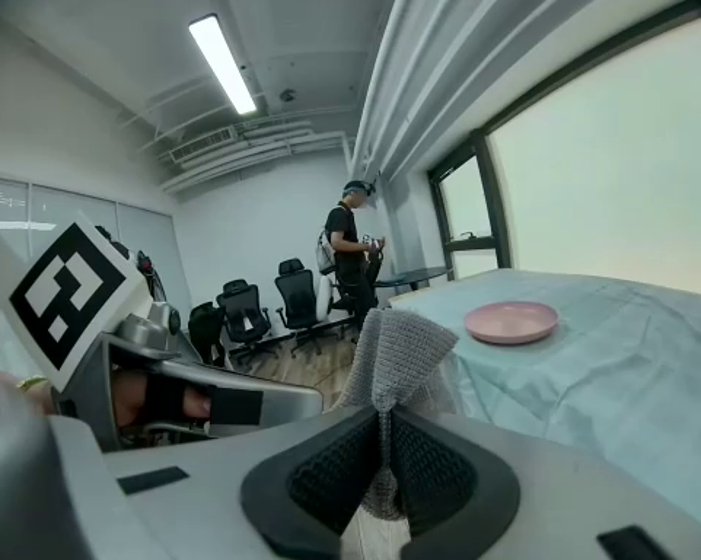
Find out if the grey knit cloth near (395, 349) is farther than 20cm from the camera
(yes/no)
No.
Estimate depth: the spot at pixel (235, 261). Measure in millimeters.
I'd estimate 3286mm.
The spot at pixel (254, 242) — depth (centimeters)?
Its depth is about 330.0cm.
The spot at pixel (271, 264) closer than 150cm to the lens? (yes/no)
No.
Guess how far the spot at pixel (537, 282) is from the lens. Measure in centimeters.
It's roughly 74.8cm from the lens.
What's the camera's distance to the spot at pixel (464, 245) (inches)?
The depth is 85.1in.
